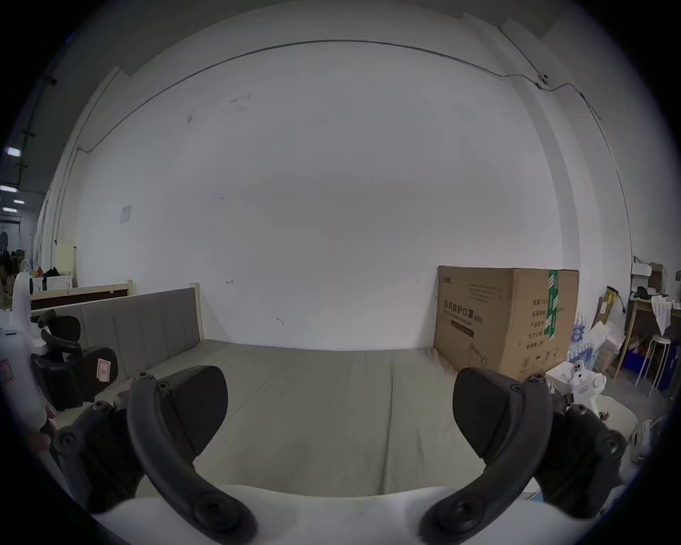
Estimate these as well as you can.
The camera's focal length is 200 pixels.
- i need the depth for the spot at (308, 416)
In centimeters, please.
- roughly 53.8cm
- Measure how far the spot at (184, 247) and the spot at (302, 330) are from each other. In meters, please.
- roughly 1.012m
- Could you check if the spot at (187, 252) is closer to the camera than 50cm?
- nope
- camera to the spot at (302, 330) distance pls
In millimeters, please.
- roughly 1115mm
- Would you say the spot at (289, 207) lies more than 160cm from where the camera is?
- nope
